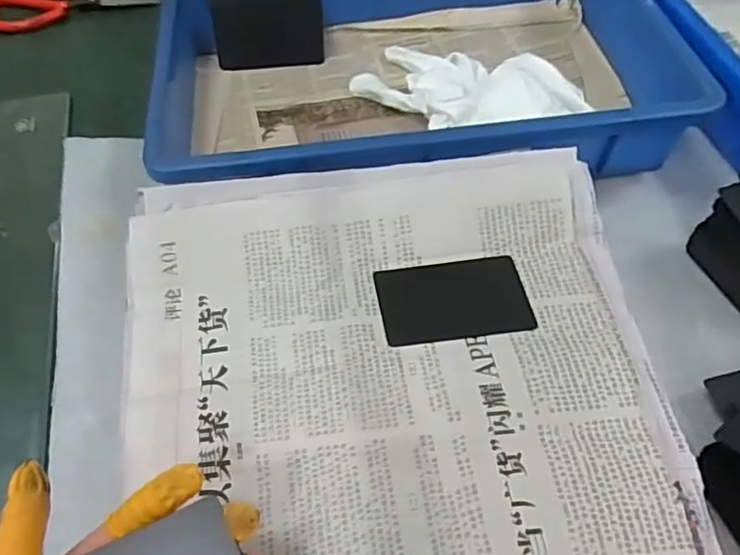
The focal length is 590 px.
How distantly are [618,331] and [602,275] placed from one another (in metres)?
0.041

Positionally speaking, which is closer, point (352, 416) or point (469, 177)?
point (352, 416)

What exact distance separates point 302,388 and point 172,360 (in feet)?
0.255

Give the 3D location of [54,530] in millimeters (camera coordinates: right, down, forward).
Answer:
(-177, 142, 303)

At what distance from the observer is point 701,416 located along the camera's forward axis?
0.362 metres

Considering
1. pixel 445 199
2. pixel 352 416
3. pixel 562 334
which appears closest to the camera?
pixel 352 416

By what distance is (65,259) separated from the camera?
398mm

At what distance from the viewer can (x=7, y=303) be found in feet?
1.242

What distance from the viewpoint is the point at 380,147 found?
0.402 meters

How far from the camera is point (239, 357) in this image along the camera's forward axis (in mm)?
328

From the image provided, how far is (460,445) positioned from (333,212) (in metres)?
0.160

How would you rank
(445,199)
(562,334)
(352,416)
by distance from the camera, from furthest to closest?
(445,199)
(562,334)
(352,416)

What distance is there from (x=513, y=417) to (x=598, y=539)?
0.067 metres

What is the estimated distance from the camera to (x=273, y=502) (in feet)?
0.927

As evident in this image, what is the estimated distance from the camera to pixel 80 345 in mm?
369

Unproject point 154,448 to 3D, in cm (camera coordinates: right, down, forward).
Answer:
(-11.5, 9.1, 29.8)

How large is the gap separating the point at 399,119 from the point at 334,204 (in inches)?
6.17

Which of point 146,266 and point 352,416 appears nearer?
point 352,416

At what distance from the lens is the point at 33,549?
0.732ft

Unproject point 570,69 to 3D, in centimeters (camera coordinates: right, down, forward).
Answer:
(15.5, -16.3, 50.6)

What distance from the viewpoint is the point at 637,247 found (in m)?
0.425
